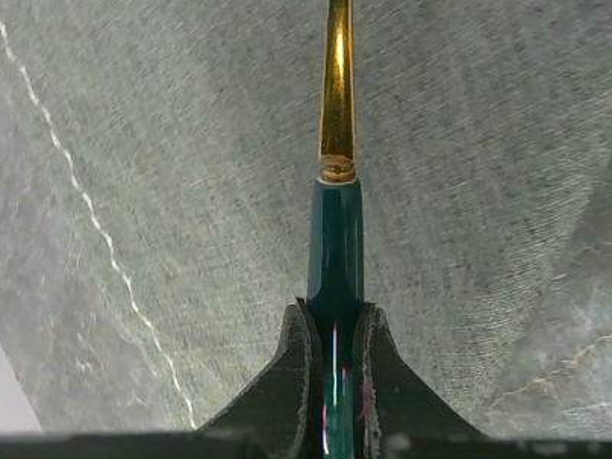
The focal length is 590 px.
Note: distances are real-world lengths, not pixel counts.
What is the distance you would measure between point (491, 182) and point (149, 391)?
24.3 cm

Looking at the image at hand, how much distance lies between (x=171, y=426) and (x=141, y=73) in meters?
0.192

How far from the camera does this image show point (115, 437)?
35 mm

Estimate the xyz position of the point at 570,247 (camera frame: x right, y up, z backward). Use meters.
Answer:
(0.067, -0.005, -0.146)

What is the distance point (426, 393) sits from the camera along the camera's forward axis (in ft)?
0.294

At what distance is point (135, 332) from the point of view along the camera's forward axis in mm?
313

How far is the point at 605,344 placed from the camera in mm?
149

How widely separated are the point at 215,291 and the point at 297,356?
0.489 ft

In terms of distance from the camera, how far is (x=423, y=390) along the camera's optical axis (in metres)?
0.091

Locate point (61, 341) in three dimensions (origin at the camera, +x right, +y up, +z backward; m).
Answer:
(-0.155, -0.072, -0.388)

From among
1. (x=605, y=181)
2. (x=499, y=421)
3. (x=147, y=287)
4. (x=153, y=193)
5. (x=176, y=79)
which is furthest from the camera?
(x=147, y=287)

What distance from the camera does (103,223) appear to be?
28.8cm

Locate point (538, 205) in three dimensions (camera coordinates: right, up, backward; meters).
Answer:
(0.060, 0.006, -0.148)

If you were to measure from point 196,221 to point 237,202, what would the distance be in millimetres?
29

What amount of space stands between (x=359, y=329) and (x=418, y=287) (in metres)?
0.063

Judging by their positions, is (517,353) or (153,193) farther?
(153,193)

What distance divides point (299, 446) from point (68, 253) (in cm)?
29.7

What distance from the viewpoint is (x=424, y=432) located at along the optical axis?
73 mm

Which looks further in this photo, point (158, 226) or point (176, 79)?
point (158, 226)

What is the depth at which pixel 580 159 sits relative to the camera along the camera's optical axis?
137 millimetres

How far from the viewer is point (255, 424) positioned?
0.259 ft

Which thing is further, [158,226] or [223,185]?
[158,226]

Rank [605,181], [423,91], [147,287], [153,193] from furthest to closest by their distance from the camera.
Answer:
[147,287] → [153,193] → [423,91] → [605,181]
